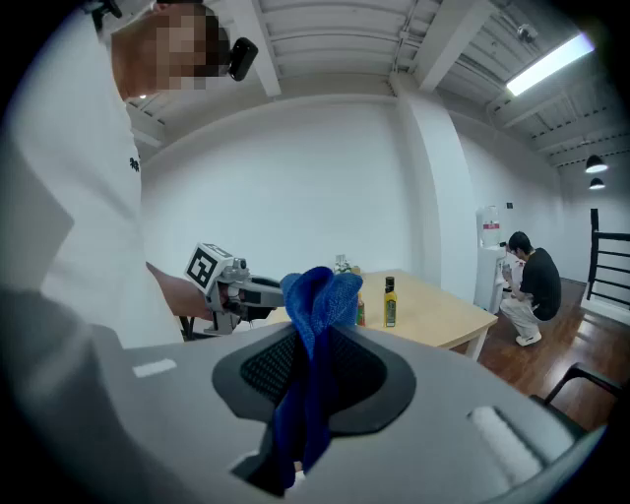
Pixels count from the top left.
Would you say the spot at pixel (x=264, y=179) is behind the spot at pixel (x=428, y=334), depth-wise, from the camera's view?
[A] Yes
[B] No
[A] Yes
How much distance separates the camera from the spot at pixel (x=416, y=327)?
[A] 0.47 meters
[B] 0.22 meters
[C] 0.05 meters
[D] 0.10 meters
[A] 0.47 meters
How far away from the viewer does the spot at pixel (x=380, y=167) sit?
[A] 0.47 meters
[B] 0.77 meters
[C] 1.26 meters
[C] 1.26 meters
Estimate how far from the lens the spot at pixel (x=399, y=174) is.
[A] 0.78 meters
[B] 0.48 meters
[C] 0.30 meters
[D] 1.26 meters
[D] 1.26 meters
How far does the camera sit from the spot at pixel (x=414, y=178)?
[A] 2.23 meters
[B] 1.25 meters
[B] 1.25 meters
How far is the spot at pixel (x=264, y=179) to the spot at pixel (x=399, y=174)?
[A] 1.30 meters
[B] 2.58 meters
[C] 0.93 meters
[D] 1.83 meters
[A] 1.30 meters
